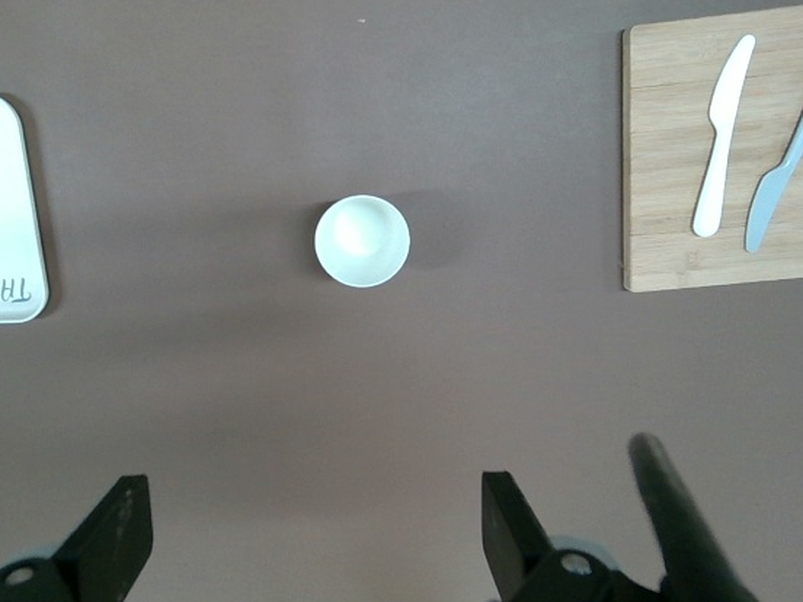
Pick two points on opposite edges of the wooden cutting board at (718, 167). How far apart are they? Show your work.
Actual size ≈ 23.8 cm
Opposite edges: (718, 16), (718, 284)
Size in pixels = 284 − 16 = 268 px
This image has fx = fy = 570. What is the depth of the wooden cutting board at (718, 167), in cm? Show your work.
Distance from the camera = focal length × actual size / size in pixels = 570 × 23.8 / 268 = 50.6 cm
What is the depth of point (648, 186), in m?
0.510
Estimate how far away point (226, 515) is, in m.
0.610
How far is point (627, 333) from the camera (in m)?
0.553
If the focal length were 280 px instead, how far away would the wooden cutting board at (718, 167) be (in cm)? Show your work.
Distance from the camera = focal length × actual size / size in pixels = 280 × 23.8 / 268 = 24.9 cm
